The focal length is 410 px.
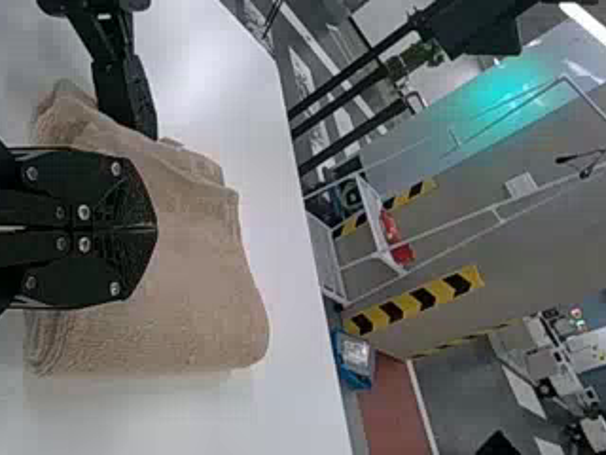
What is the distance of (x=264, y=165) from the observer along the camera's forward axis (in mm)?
581

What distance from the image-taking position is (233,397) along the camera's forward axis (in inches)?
13.21

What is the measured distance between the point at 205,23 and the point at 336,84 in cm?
162.5

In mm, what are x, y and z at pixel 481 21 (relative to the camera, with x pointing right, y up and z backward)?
(758, 872, -1742)

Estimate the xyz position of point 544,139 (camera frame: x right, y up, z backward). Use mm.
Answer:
(1233, 451, -2112)

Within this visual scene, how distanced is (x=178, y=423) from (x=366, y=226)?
2346 mm

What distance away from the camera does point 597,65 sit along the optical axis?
2170 mm

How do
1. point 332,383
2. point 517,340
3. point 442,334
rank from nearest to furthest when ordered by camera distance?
point 332,383, point 442,334, point 517,340

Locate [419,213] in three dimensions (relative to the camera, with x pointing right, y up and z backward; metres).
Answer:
(0.671, 0.082, -2.388)

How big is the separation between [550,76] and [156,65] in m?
2.48

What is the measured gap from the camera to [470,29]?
1759mm

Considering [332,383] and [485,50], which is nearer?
[332,383]

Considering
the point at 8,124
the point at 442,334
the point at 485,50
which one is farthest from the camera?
the point at 442,334

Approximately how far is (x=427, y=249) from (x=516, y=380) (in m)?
5.47

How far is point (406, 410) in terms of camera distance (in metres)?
2.65

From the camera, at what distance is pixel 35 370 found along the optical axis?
208 millimetres

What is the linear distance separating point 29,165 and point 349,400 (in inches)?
87.33

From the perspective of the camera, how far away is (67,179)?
156mm

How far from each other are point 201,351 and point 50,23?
1.036ft

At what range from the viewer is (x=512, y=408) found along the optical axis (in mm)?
5235

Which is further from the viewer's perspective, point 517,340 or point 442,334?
point 517,340

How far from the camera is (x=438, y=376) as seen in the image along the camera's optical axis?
11.553ft
